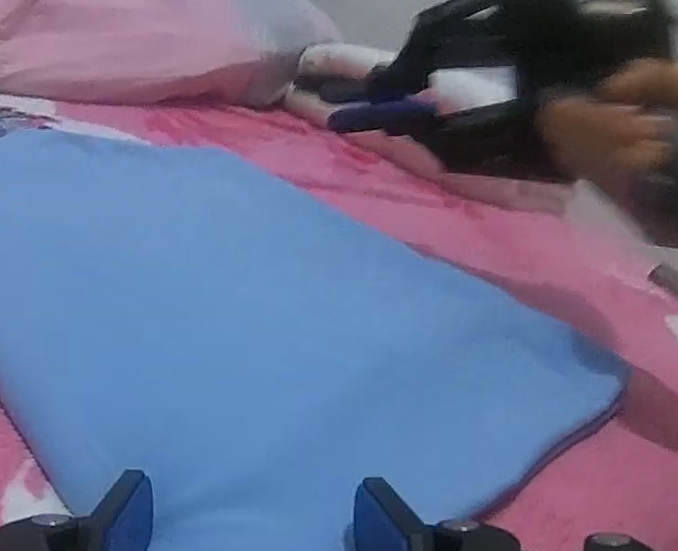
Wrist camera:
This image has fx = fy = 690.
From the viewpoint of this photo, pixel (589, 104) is 30.4cm away.
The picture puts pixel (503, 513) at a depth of 20.0cm.
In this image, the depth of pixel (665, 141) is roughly 27.3cm.
